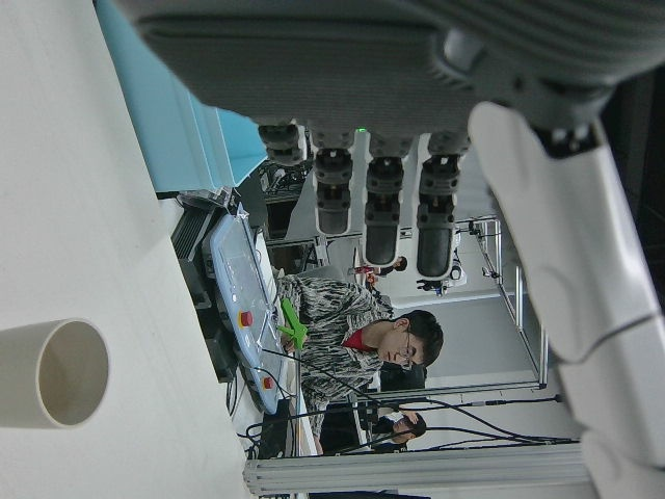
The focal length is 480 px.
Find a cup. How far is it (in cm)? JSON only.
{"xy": [54, 363], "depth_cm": 38.8}
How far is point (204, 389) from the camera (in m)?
0.779
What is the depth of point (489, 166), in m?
0.082
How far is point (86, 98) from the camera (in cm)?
56.3
